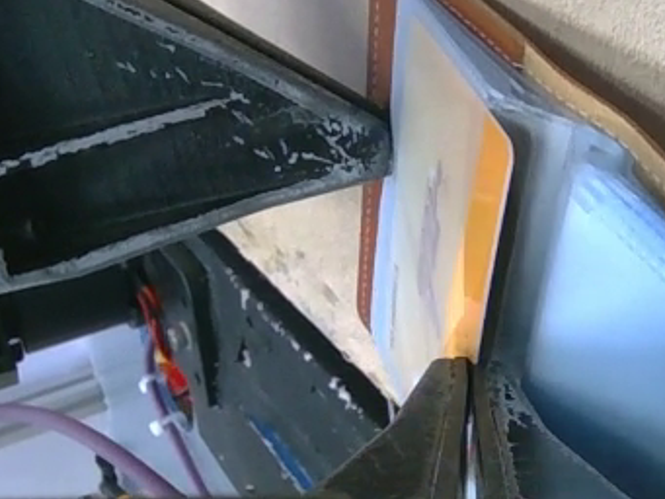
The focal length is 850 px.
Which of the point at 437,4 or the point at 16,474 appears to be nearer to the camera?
the point at 437,4

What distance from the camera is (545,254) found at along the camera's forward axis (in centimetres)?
12.9

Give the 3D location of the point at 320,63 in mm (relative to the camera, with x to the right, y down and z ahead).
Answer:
(-2, -47, 218)

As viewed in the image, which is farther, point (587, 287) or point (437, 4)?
point (437, 4)

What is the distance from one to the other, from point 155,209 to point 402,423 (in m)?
0.093

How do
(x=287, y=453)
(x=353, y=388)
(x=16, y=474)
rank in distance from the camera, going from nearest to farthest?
(x=353, y=388) < (x=287, y=453) < (x=16, y=474)

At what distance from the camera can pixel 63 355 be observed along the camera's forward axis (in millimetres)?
763

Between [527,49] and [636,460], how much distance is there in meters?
0.068

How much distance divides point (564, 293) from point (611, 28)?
0.135ft

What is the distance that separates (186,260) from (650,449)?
27.6 cm

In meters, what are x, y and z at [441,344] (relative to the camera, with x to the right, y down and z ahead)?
(0.022, 0.018, 0.164)

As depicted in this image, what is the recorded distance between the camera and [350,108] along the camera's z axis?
178 millimetres

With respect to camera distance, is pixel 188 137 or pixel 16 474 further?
pixel 16 474

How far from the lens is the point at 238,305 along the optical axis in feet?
1.104

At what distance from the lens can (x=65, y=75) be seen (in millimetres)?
170

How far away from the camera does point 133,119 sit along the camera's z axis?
172mm

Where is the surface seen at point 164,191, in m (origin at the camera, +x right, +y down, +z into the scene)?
(-0.033, -0.012, 0.181)

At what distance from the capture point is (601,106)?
12.3cm

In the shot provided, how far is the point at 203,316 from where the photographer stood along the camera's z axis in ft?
1.206

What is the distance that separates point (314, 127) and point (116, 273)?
0.265 metres

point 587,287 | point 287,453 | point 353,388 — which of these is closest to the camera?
point 587,287

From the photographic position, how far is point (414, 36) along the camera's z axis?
0.162m
